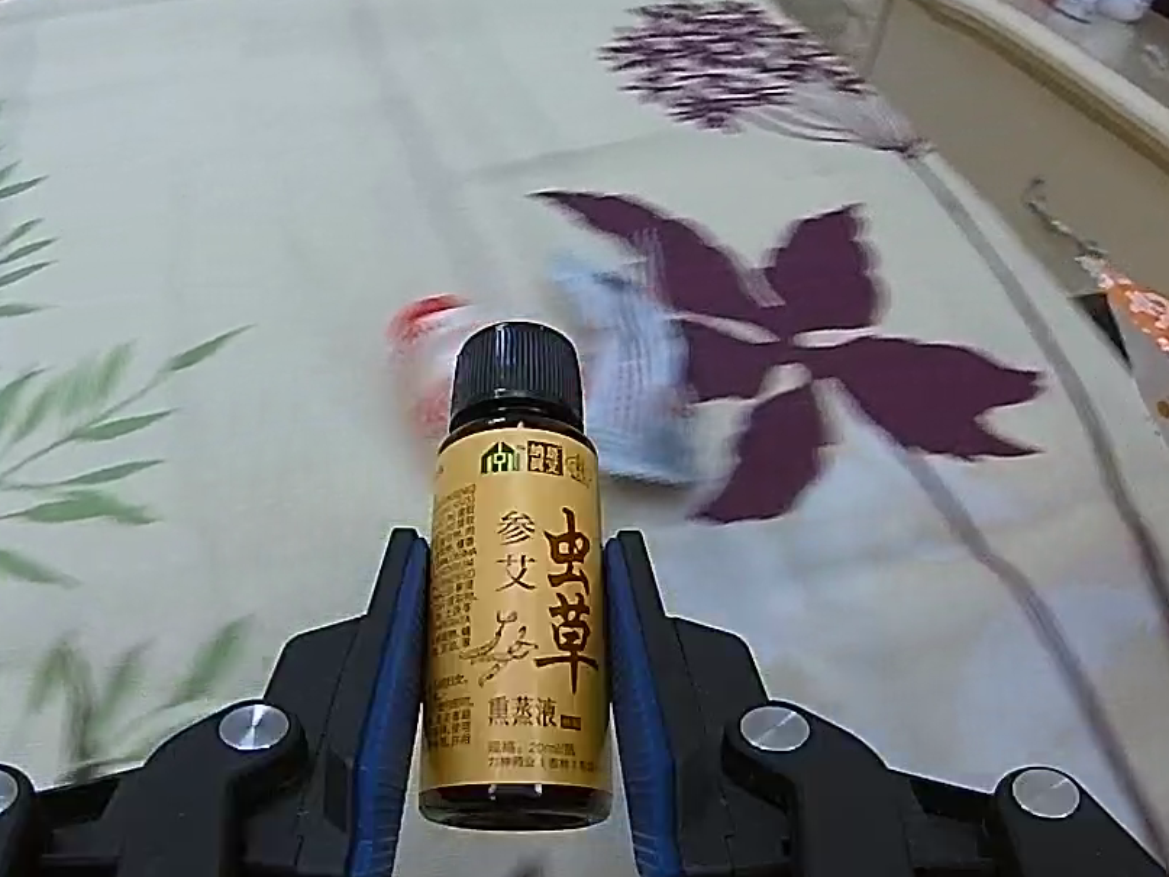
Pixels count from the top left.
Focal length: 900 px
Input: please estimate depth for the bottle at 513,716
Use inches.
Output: Approximately 3.7 inches.
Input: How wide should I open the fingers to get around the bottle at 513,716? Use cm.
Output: Probably around 2.1 centimeters.
